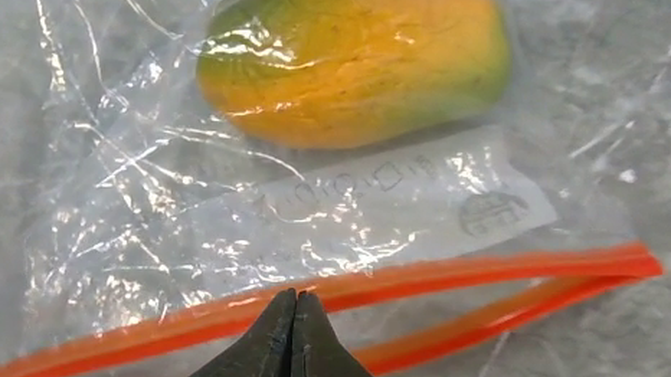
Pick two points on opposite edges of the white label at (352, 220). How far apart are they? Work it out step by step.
Real size ~ 13.5 cm
Edge pixels: (199, 259), (525, 177)
Size in pixels = sqrt((525 - 199)**2 + (259 - 177)**2) = 336 px
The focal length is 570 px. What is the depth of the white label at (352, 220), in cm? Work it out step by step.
Depth = focal length * real size / size in pixels = 570 * 13.5 / 336 = 22.9 cm
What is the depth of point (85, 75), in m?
0.257
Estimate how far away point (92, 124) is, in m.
0.252
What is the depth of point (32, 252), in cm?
24.6
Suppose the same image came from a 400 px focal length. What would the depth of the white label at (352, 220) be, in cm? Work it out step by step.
Depth = focal length * real size / size in pixels = 400 * 13.5 / 336 = 16.1 cm
